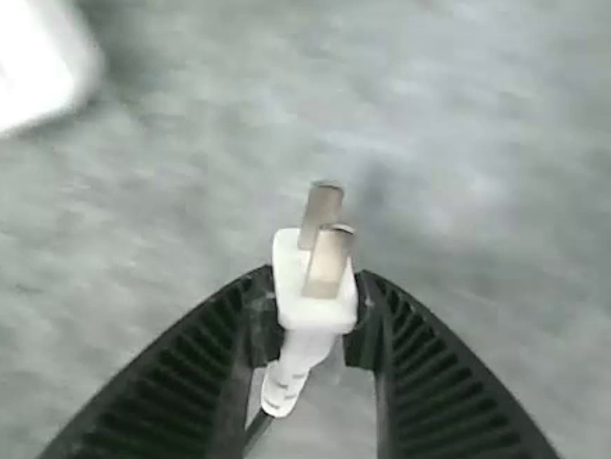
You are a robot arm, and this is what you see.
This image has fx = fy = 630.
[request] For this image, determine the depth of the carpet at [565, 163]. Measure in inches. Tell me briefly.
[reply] Estimated at 5.5 in.
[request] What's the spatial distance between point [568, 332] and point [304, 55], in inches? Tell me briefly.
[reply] They're about 3.9 in apart.
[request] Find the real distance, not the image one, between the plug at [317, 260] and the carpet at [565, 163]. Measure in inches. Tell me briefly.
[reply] Approximately 2.6 in.
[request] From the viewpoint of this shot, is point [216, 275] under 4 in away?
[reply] no
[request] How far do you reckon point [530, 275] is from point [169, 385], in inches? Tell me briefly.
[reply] approx 3.7 in
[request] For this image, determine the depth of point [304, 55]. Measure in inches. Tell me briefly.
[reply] Estimated at 5.0 in.
